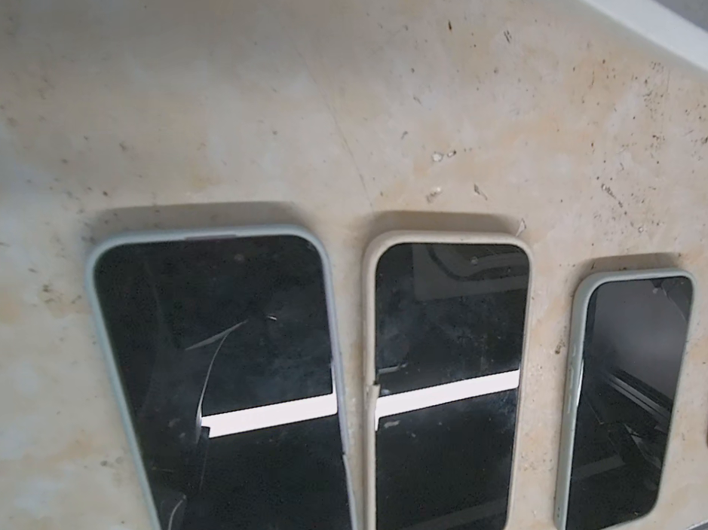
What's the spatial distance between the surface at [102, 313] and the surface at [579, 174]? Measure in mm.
Best guess: 190 mm.
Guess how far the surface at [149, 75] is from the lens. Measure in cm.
Estimated at 18.5 cm.
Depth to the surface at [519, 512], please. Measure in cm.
It's roughly 25.1 cm from the lens.
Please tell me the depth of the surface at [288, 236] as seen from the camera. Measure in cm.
Depth: 19.2 cm.
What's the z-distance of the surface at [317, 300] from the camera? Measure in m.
Its depth is about 0.199 m.
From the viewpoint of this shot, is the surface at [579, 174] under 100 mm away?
Nope
